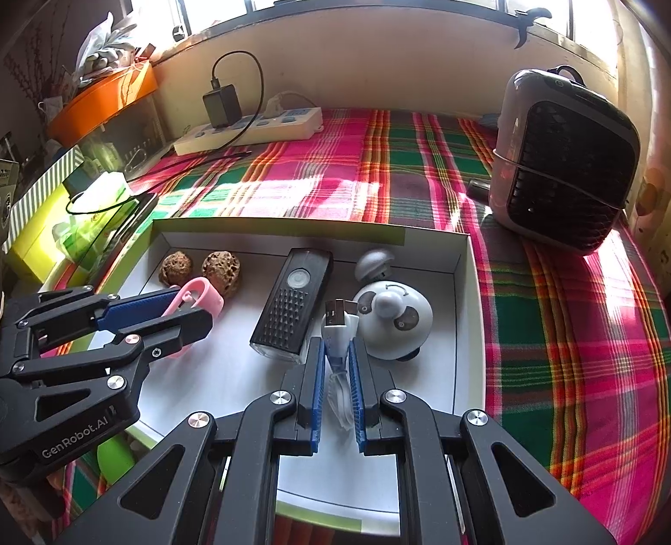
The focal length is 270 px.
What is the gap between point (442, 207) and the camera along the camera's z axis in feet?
0.68

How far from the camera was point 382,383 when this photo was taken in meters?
0.09

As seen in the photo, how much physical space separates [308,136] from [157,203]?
21.3cm

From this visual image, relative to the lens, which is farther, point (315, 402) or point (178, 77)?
point (178, 77)

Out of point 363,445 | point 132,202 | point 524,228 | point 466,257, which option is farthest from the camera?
point 132,202

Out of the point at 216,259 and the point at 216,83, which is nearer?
the point at 216,259

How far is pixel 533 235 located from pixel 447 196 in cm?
8.3

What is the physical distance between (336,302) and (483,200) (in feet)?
0.56

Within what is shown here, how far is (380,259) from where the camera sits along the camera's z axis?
0.465 ft

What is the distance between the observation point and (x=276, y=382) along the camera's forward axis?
12.9 cm

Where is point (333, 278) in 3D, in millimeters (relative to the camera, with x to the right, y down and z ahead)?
(-1, 4, 167)

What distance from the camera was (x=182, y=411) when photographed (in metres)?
0.12

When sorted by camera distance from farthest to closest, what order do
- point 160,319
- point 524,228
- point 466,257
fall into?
point 524,228 → point 466,257 → point 160,319

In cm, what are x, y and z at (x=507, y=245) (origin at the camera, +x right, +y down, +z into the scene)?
(13.3, -2.1, 17.4)

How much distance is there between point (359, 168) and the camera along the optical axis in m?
0.26

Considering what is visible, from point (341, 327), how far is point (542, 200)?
16.3cm

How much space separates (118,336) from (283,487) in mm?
103

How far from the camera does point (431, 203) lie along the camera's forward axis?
8.30 inches

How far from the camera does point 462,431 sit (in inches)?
2.46

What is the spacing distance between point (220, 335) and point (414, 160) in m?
0.25

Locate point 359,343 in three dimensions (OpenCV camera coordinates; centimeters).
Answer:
(1.0, 3.1, 11.2)

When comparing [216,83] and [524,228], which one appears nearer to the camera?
[524,228]

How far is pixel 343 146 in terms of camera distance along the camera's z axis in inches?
11.68
